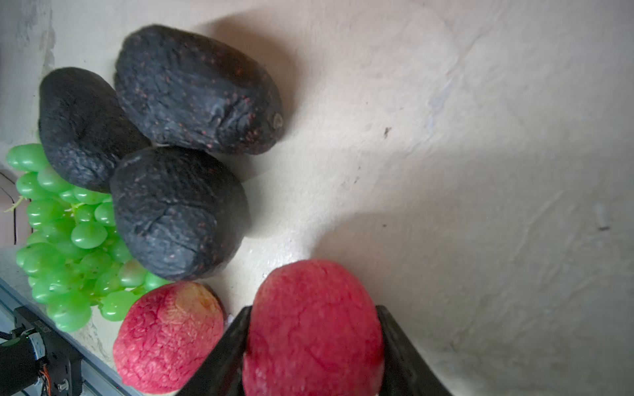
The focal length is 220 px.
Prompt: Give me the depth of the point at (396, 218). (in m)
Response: ~0.101 m

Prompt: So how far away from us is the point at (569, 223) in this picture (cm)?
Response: ~7.6 cm

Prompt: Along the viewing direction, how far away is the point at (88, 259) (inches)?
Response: ~6.5 in

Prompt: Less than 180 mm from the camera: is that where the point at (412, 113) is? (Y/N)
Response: Y

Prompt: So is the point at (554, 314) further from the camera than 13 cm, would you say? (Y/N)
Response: N

